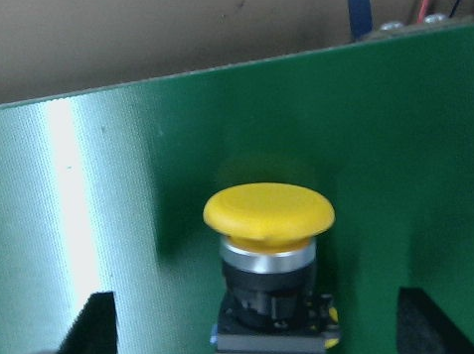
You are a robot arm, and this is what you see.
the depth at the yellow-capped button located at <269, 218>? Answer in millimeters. 140
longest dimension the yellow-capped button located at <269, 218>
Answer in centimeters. 4.2
